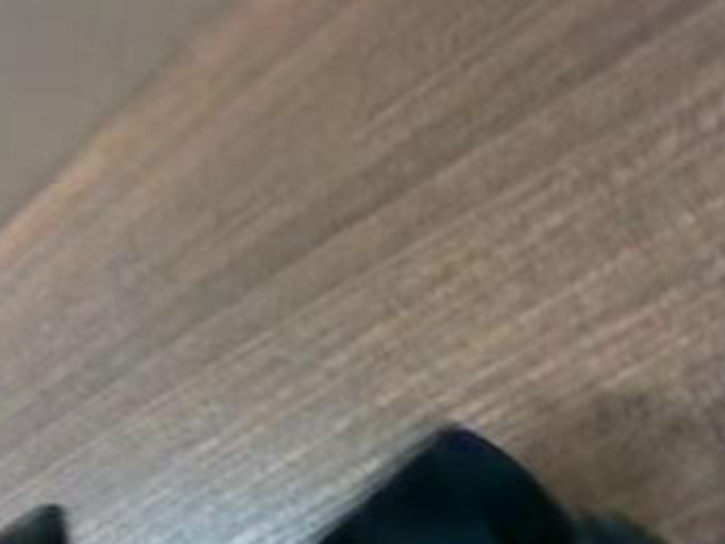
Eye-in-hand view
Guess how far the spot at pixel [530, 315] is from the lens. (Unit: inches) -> about 6 inches
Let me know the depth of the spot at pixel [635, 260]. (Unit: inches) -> about 5 inches
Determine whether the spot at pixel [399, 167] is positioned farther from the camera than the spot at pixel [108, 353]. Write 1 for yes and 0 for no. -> 0
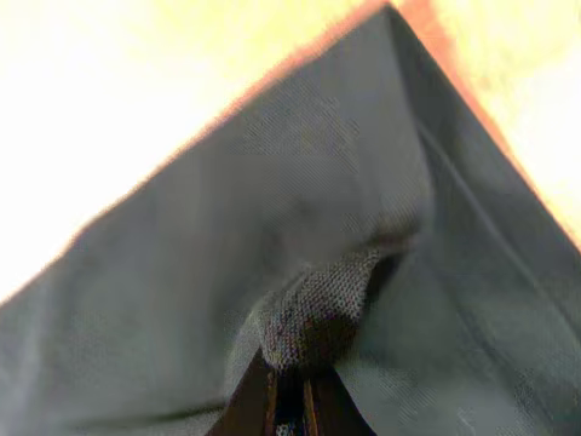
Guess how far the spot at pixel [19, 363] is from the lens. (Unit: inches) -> about 8 inches
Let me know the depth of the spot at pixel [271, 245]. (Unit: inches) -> about 5 inches
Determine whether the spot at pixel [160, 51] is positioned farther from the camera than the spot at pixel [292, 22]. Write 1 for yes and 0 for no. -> 1
